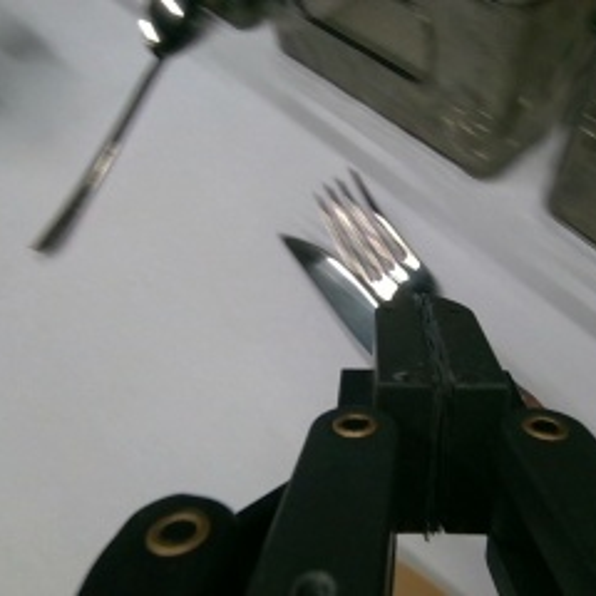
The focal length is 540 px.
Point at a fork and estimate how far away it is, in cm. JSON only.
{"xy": [378, 254], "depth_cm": 21.0}
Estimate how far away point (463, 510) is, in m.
0.078
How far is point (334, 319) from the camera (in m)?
0.198
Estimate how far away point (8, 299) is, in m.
0.218
